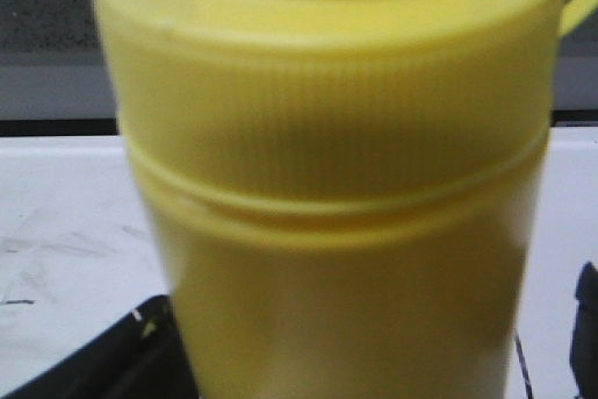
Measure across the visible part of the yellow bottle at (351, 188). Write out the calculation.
True size: about 5.9 cm
Opposite edges: (141, 188), (534, 188)
Size in pixels = 534 - 141 = 393 px
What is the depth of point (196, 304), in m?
0.081
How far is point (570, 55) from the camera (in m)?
0.332
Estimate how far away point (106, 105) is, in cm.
35.4
